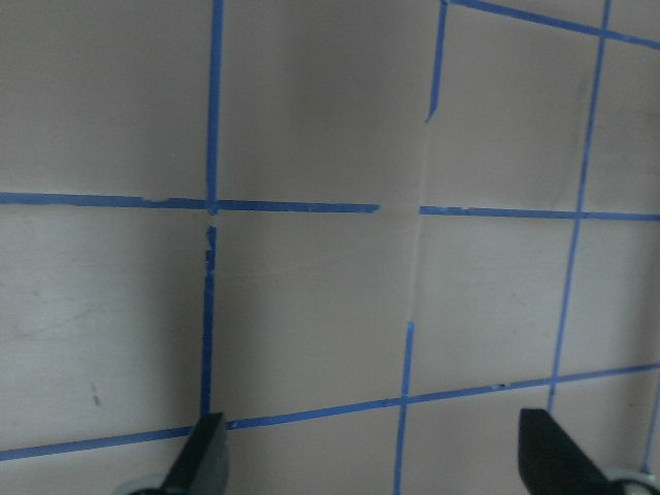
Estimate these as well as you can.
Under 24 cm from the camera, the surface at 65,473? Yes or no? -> No.
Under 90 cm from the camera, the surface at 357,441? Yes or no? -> Yes.
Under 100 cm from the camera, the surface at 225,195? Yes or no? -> Yes.
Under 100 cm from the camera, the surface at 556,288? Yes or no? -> Yes.
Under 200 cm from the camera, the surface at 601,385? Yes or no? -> Yes.
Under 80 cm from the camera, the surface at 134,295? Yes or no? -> Yes.
